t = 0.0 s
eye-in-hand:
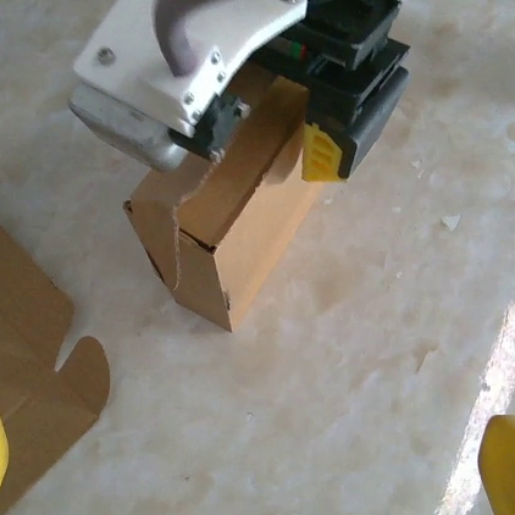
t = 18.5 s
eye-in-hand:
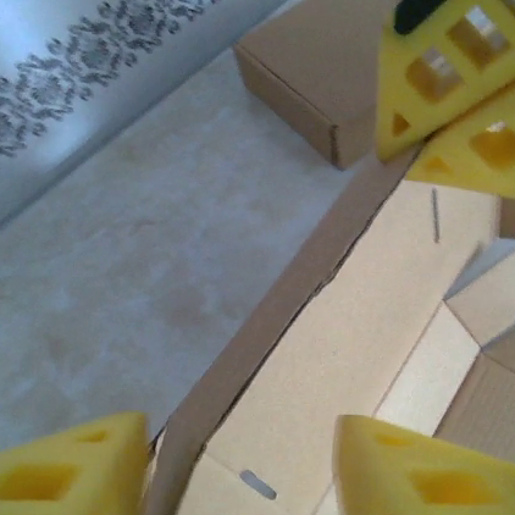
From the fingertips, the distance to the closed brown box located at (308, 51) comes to 41.0cm.
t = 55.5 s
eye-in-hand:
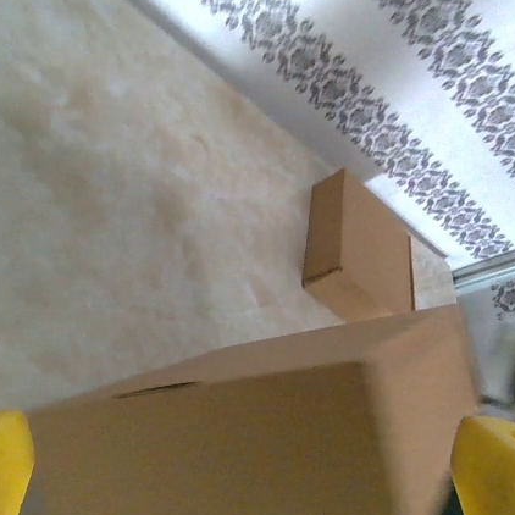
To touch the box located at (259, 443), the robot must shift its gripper 0.5cm to the right, 4.1cm down and 3.8cm forward.
